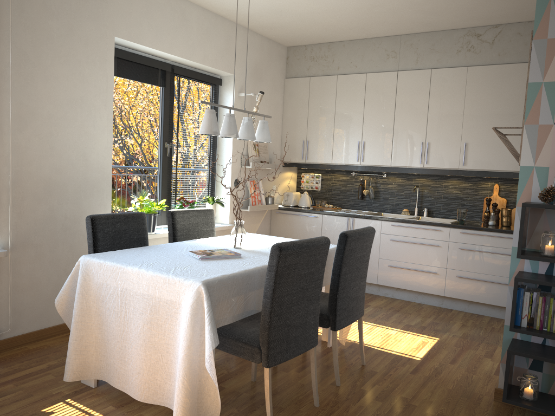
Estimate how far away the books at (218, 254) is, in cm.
294.5
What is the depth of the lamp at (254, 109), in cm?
509.2
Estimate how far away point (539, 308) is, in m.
2.621
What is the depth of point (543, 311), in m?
2.615
